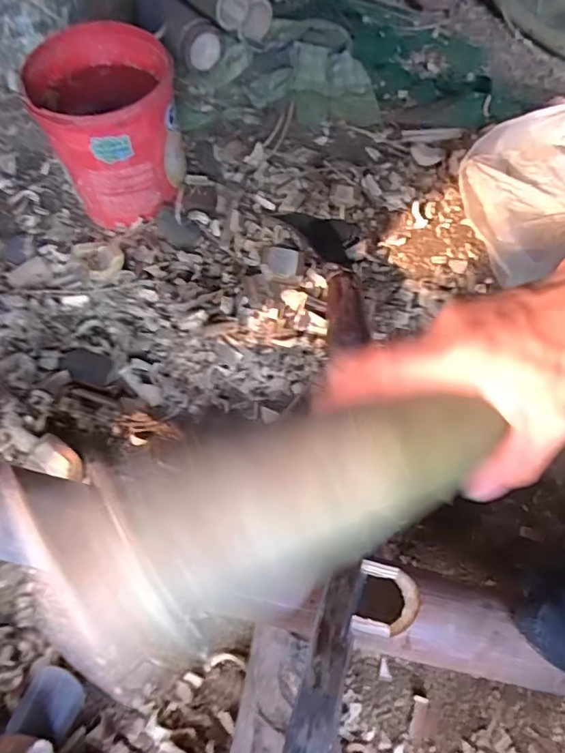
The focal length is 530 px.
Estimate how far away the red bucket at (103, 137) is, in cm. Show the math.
Edge pixels: (108, 20), (108, 230)
Actual size ≈ 21.9 cm
Size in pixels = 230 − 20 = 210 px
Depth = focal length × actual size / size in pixels = 530 × 21.9 / 210 = 55.3 cm
